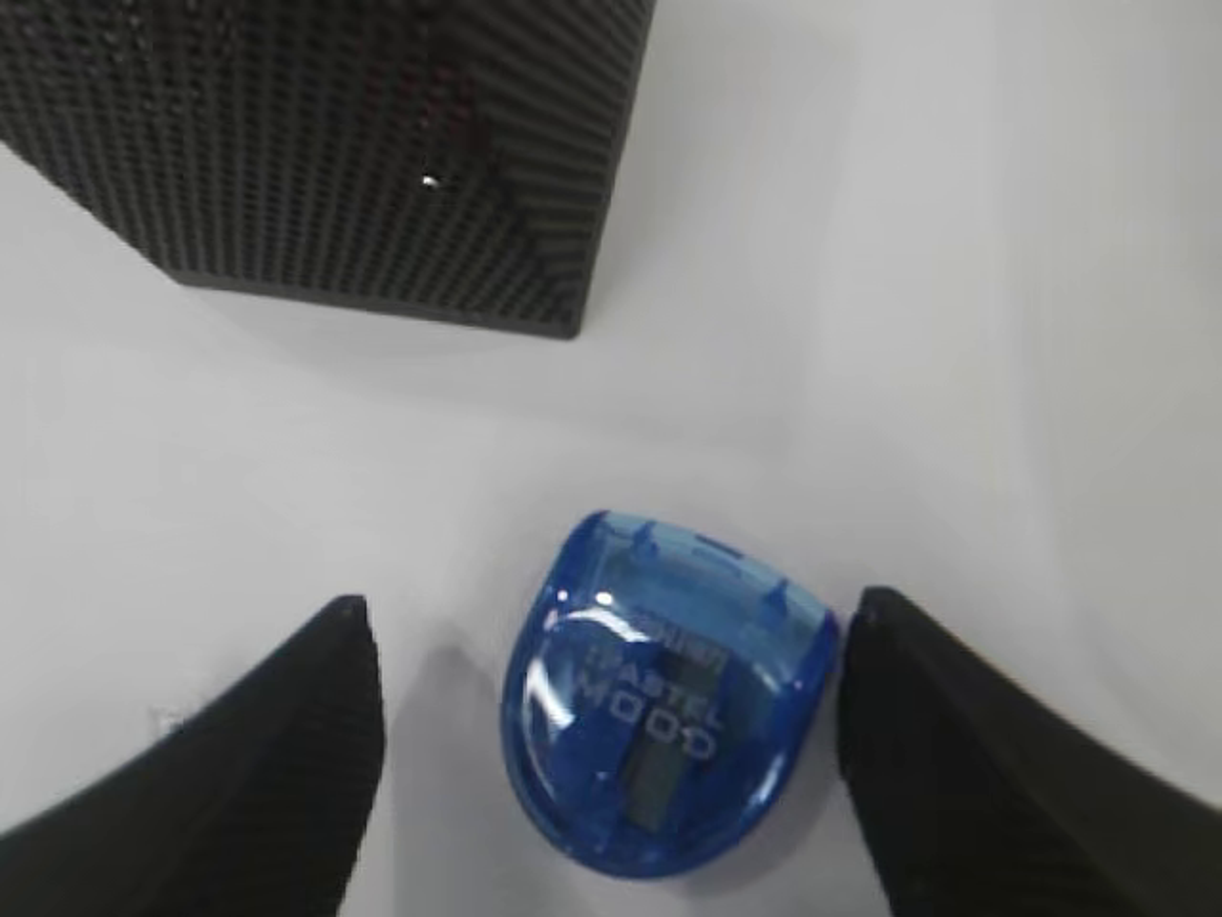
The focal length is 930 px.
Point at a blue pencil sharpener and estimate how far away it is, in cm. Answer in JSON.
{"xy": [669, 717], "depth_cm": 11.1}
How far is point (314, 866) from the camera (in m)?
0.096
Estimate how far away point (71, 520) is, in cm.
14.9
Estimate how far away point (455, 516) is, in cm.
14.0
